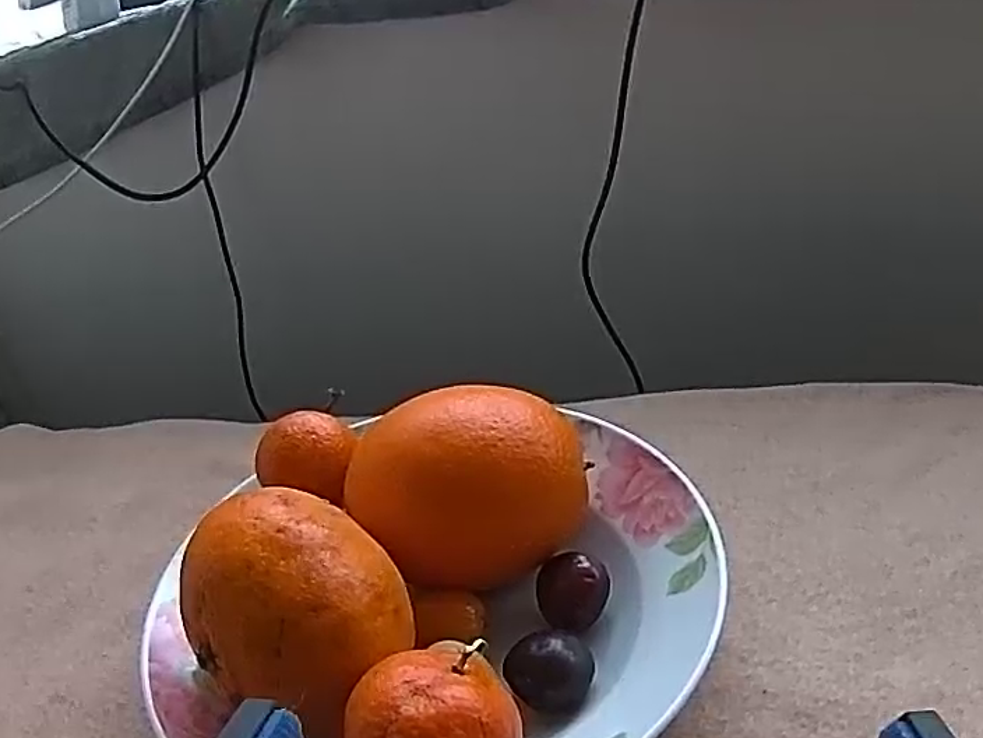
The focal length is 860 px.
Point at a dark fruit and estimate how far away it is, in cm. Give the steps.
Position in the image: (549, 668)
Opposite edges: (522, 640), (583, 702)
Span in pixels = √((583 - 522)² + (702 - 640)²) = 87 px
Real span ≈ 2.4 cm
Distance from the camera = focal length · real span / span in pixels = 860 · 2.4 / 87 = 23.7 cm
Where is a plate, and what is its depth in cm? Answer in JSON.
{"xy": [658, 543], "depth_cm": 26.3}
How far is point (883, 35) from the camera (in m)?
0.381
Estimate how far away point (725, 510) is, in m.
0.305
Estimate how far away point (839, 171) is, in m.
0.427
